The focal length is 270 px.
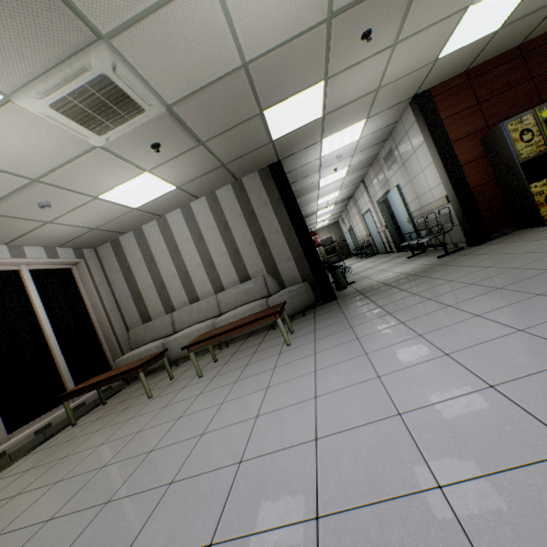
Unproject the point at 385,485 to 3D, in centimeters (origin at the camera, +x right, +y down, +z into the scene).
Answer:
(47, 89, 114)

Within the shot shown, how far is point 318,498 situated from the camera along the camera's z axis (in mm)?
1212

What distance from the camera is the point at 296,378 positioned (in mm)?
2627

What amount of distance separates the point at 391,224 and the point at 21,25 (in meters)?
10.7

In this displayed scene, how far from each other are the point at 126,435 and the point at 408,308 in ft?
11.5

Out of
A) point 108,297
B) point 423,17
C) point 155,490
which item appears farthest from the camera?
point 108,297

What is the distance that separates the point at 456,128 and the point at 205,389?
6598 millimetres

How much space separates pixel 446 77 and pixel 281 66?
407 centimetres

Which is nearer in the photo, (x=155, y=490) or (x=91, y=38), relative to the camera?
(x=155, y=490)

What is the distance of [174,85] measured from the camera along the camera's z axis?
294 centimetres

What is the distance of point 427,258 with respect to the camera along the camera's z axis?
6422 millimetres

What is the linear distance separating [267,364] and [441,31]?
5188 millimetres

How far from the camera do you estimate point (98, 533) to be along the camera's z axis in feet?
5.16

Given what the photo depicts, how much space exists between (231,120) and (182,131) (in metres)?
0.71

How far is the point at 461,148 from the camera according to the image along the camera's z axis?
5477 millimetres

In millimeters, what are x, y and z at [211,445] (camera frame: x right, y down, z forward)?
(-459, 1277, 2027)

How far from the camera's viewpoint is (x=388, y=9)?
10.2 ft

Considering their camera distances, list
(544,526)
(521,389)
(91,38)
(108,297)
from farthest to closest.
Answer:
1. (108,297)
2. (91,38)
3. (521,389)
4. (544,526)

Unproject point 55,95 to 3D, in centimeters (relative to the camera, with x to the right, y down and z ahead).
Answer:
(-196, -160, 246)

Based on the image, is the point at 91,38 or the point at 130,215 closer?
the point at 91,38

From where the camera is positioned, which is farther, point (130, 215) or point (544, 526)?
point (130, 215)

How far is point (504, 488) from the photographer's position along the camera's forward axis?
3.12ft

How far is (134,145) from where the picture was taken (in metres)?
3.63
